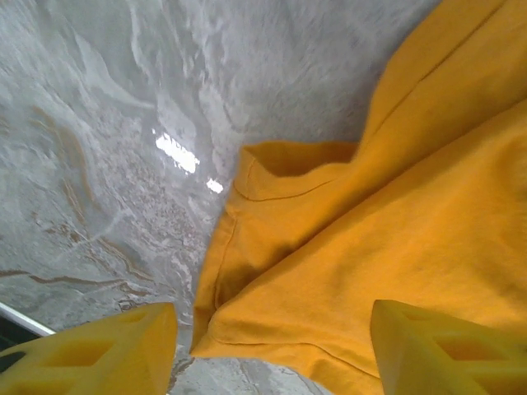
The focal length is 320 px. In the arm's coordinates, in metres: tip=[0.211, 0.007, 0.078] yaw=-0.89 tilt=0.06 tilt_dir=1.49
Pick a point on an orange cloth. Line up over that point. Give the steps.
Orange cloth: at (410, 216)
Where the gripper would land: (277, 229)
Error right in the picture ≈ 0.053 m
Error up in the picture ≈ 0.011 m
Picture right, in the arm's axes = (cos(yaw), sin(yaw)) = (cos(-0.89), sin(-0.89)) = (0.629, -0.777)
Picture up, in the arm's axes = (-sin(yaw), cos(yaw)) = (0.777, 0.629)
Move = error right × picture right + error up × picture up = 0.053 × (0.629, -0.777) + 0.011 × (0.777, 0.629) = (0.042, -0.034) m
Target = tip + move = (0.211, 0.007) + (0.042, -0.034) = (0.253, -0.027) m
Length of the move = √(0.042² + (-0.034)²) = 0.054 m
Lined up before moving (within 0.02 m)? 0.054 ≥ 0.02, so no
